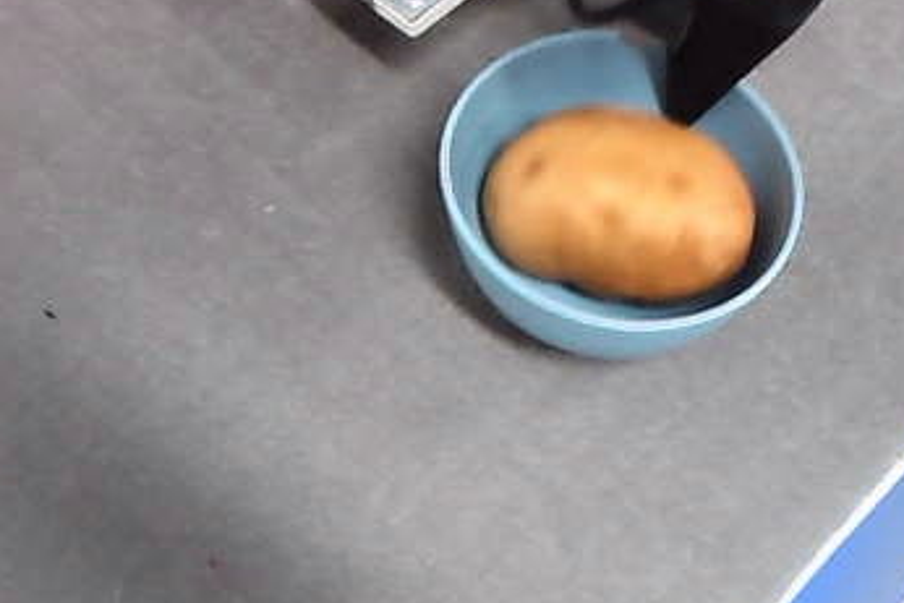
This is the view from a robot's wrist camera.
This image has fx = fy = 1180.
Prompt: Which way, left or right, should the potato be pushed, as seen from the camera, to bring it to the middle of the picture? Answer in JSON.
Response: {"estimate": "left"}

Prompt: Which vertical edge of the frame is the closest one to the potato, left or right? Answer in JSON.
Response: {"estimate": "right"}

